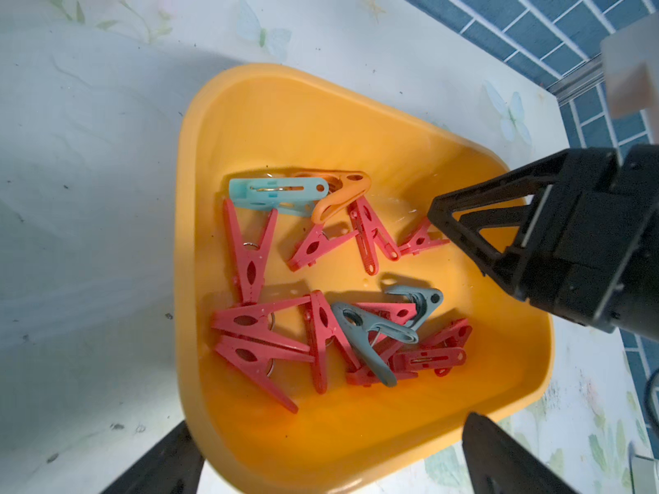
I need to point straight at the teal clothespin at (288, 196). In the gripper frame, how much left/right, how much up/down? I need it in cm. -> 2.7 left / 4.6 up
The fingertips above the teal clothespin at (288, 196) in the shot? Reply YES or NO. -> NO
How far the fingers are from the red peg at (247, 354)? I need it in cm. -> 6.9
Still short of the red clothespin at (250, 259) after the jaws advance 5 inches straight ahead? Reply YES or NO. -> NO
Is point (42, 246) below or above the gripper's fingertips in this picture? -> above
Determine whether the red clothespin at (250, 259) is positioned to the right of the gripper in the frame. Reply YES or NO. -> NO
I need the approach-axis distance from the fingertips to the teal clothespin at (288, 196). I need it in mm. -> 104
